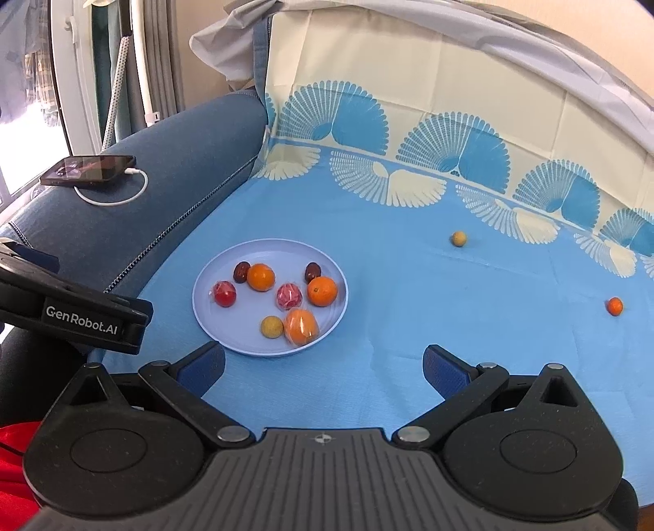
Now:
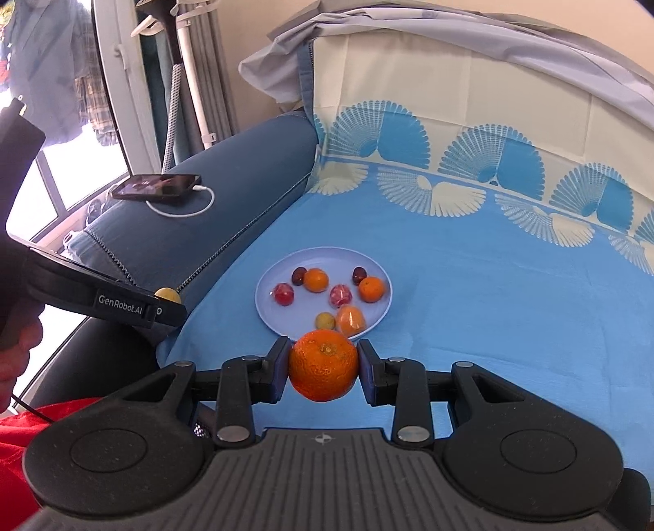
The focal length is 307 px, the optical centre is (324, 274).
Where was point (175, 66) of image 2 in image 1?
[123, 39]
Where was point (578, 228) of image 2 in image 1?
[543, 225]
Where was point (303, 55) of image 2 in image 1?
[260, 30]
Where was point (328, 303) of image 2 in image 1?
[275, 305]
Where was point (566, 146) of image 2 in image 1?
[535, 141]
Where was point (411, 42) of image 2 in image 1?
[379, 22]
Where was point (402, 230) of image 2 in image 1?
[357, 221]
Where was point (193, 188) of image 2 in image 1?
[125, 171]
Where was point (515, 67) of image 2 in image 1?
[490, 57]
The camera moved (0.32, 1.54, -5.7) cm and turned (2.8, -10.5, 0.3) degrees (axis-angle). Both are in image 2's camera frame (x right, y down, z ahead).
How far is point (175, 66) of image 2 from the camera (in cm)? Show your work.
Match in image 1: (123, 39)
Lens distortion: too large to triangulate
Depth: about 66.4 cm
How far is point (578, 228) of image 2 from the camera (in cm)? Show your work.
Match in image 1: (543, 225)
Lens distortion: too large to triangulate
Depth: about 54.2 cm
